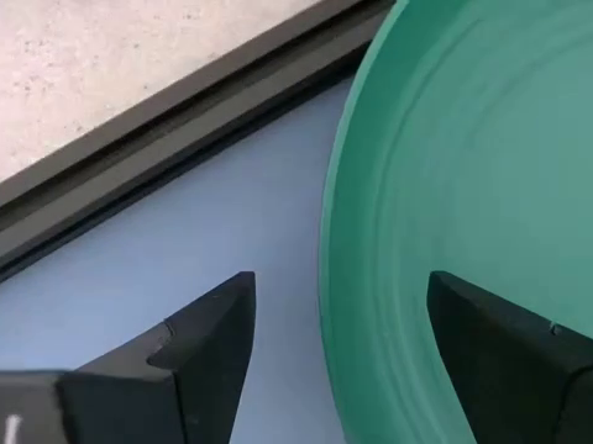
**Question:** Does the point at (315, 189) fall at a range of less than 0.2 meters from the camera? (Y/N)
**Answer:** Y

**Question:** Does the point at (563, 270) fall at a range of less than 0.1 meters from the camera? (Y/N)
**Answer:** N

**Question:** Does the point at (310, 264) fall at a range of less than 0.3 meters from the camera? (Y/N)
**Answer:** Y

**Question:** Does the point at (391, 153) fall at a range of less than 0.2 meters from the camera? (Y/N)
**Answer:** Y

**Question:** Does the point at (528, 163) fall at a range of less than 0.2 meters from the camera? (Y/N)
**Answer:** Y

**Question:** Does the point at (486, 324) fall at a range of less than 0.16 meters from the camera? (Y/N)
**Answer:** Y

